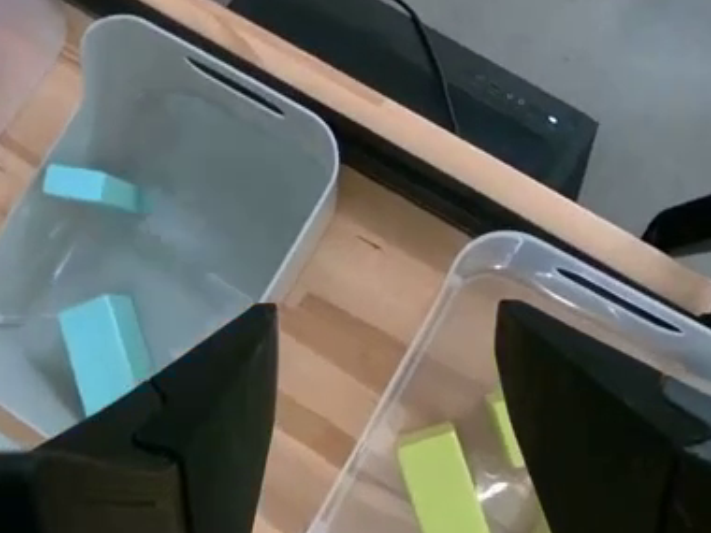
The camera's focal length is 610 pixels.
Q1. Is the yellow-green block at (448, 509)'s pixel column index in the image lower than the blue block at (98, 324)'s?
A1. no

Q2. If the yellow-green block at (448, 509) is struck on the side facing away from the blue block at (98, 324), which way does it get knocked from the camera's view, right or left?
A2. left

